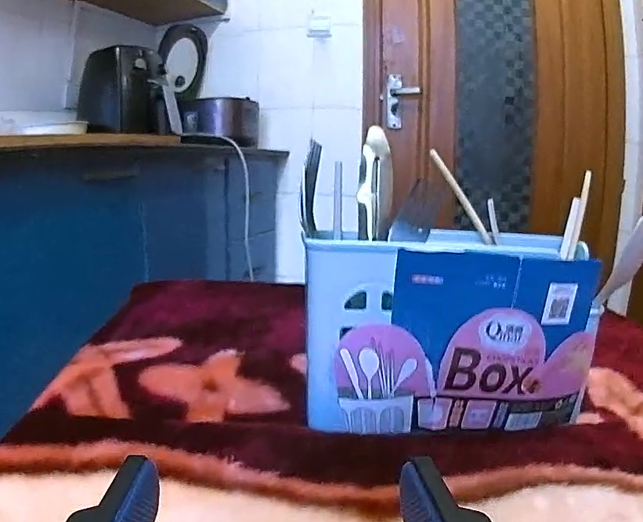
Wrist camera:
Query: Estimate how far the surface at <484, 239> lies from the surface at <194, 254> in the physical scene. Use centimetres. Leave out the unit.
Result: 93.0
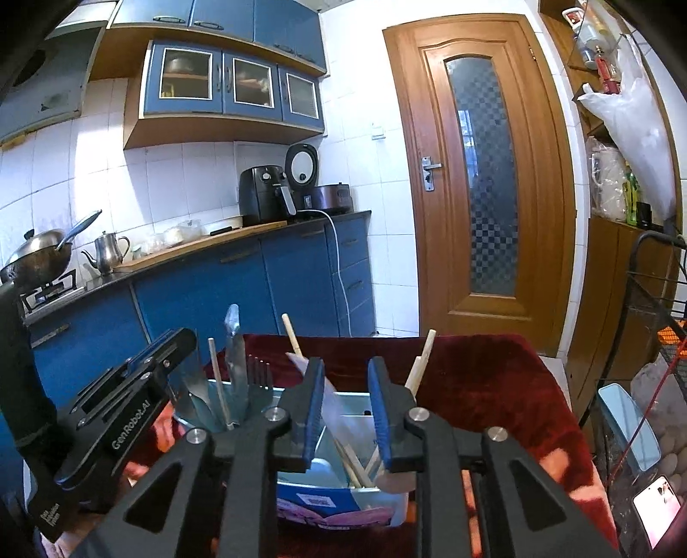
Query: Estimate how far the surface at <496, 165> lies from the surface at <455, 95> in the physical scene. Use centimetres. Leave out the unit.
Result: 41.5
